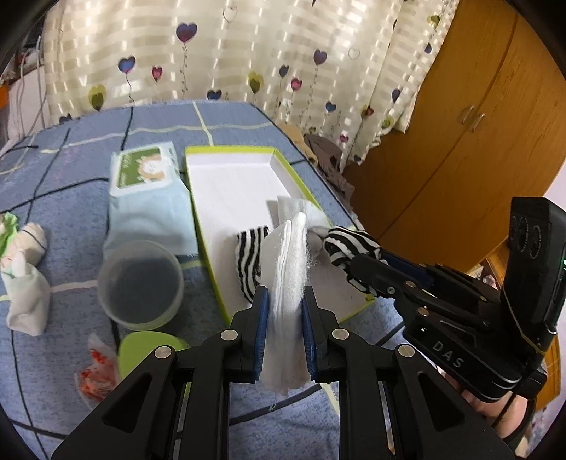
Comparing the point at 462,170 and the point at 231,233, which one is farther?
the point at 462,170

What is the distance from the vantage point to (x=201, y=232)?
199mm

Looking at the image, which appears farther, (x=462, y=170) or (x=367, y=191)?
(x=367, y=191)

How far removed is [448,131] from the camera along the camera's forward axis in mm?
594

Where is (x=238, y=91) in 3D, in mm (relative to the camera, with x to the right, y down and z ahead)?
(-136, -458, 566)

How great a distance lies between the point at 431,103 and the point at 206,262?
99.3 centimetres

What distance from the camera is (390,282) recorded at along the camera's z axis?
5.10 inches

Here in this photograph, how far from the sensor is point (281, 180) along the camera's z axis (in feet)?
1.121

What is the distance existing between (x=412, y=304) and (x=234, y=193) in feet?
0.838

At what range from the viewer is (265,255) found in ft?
0.424

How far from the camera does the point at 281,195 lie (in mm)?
324

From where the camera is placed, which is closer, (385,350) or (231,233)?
(385,350)

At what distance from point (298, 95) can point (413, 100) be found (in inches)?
19.89

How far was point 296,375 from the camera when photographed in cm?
9.4

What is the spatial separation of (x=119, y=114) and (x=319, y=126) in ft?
2.530

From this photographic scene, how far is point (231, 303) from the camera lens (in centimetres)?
19.8

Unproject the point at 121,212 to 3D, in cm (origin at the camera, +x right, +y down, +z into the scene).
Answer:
(-13.5, -2.1, 14.7)
